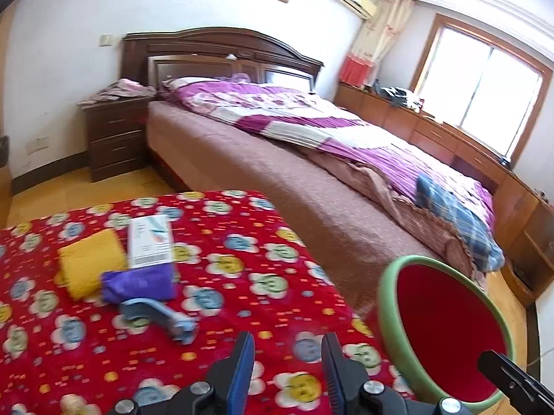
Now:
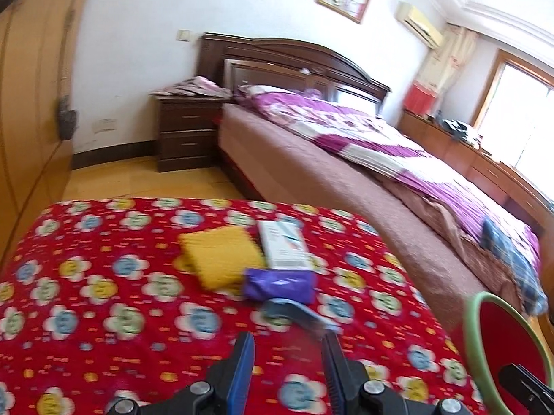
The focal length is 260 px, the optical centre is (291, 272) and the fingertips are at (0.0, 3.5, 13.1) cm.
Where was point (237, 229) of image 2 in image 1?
[108, 232]
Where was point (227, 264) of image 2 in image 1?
[92, 271]
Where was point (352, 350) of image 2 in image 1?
[215, 347]
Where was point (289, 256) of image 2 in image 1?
[151, 251]
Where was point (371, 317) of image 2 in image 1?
[246, 304]
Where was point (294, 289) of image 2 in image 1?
[150, 287]
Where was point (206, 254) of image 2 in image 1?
[76, 264]
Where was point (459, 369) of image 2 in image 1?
[369, 354]
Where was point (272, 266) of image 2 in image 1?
[131, 266]
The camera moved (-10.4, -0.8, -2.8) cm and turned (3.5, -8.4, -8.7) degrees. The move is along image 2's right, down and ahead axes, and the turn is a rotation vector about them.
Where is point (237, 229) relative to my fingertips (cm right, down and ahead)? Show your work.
Same point in image 1: (108, 232)
Lens distortion: too large to triangulate
Depth ≈ 31.0 cm
Right of the camera ≈ -6.6 cm
Down from the camera ≈ -5.3 cm
From the fingertips = (right, down, depth) − fingertips = (-6.6, -5.3, 31.0) − (0.0, 3.5, 13.1) = (-6.6, -8.8, 17.9) cm
Between the fingers? no
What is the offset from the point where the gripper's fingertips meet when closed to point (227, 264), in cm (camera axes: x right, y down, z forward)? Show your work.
Same point in image 1: (92, 271)
Lens distortion: too large to triangulate
Depth ≈ 26.6 cm
Right of the camera ≈ -6.7 cm
Down from the camera ≈ -0.8 cm
From the fingertips = (right, down, depth) − fingertips = (-6.7, -0.8, 26.6) − (0.0, 3.5, 13.1) = (-6.7, -4.3, 13.5) cm
Between the fingers? no
